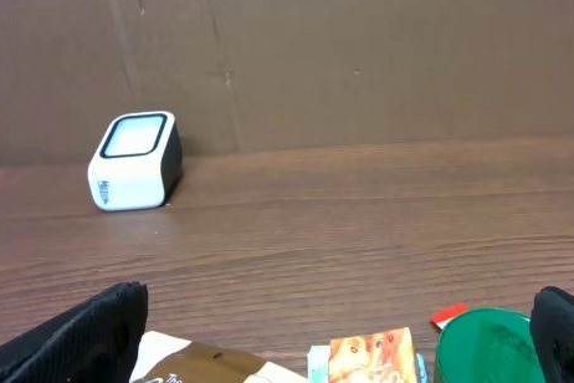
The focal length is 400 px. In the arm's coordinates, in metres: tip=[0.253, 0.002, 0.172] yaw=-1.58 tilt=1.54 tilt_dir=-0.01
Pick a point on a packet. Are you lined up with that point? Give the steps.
Packet: pixel (369, 356)
Going straight down, the gripper lands: below the image
Offset right in the image ≈ 0.007 m
Offset up in the image ≈ 0.088 m
Image right, in the arm's axes = (cos(yaw), sin(yaw)) = (cos(-1.58), sin(-1.58)) = (-0.009, -1.000)
Image up, in the arm's axes = (-sin(yaw), cos(yaw)) = (1.000, -0.009)
Move = offset right × image right + offset up × image up = 0.007 × (-0.009, -1.000) + 0.088 × (1.000, -0.009) = (0.088, -0.008) m
Target = tip + move = (0.253, 0.002) + (0.088, -0.008) = (0.341, -0.006) m
Distance to move = √(0.088² + (-0.008)²) = 0.088 m
Lined up (within 0.02 m)? 0.088 ≥ 0.02, so no
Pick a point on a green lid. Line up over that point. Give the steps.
Green lid: pixel (486, 340)
Going straight down, the gripper lands: below the image
Offset right in the image ≈ 0.065 m
Offset up in the image ≈ 0.070 m
Image right, in the arm's axes = (cos(yaw), sin(yaw)) = (cos(-1.58), sin(-1.58)) = (-0.009, -1.000)
Image up, in the arm's axes = (-sin(yaw), cos(yaw)) = (1.000, -0.009)
Move = offset right × image right + offset up × image up = 0.065 × (-0.009, -1.000) + 0.070 × (1.000, -0.009) = (0.069, -0.066) m
Target = tip + move = (0.253, 0.002) + (0.069, -0.066) = (0.322, -0.064) m
Distance to move = √(0.069² + (-0.066)²) = 0.095 m
Lined up to begin with (within 0.02 m)? 0.095 ≥ 0.02, so no
